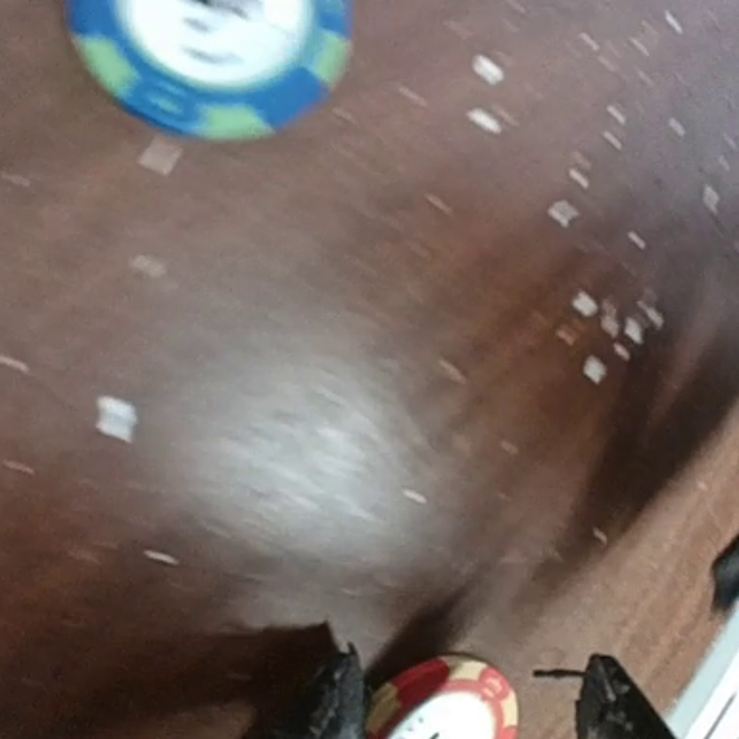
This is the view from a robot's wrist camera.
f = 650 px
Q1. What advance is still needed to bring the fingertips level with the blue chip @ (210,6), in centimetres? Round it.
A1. Around 2 centimetres.

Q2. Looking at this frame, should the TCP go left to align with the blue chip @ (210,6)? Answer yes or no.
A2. Yes.

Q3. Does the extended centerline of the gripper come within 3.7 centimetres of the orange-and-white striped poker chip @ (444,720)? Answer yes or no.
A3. Yes.

